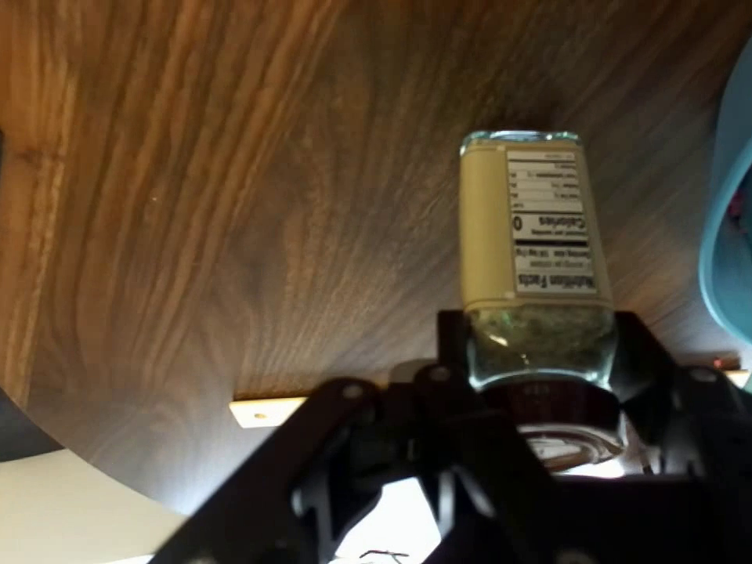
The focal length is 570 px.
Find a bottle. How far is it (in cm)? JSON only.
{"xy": [535, 284], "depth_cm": 15.4}
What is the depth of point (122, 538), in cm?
118.9
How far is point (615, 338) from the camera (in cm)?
15.2
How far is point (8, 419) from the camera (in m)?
1.18
